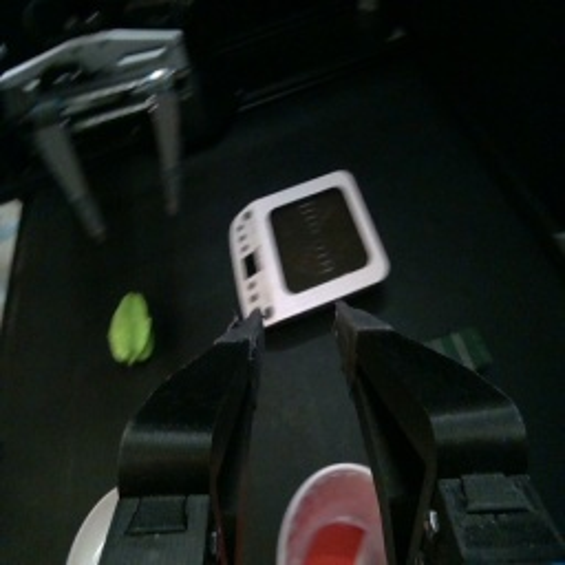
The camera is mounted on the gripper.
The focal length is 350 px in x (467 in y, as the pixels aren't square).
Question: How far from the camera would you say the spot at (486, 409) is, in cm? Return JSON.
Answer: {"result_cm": 7.3}

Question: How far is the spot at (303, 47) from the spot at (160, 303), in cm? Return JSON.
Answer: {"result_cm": 41.9}

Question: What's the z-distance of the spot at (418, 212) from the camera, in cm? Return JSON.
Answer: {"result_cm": 47.0}

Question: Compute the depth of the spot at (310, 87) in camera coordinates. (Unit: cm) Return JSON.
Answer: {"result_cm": 59.6}

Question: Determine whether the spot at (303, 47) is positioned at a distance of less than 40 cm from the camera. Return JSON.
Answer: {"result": false}

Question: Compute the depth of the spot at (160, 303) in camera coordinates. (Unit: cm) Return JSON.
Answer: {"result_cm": 45.6}

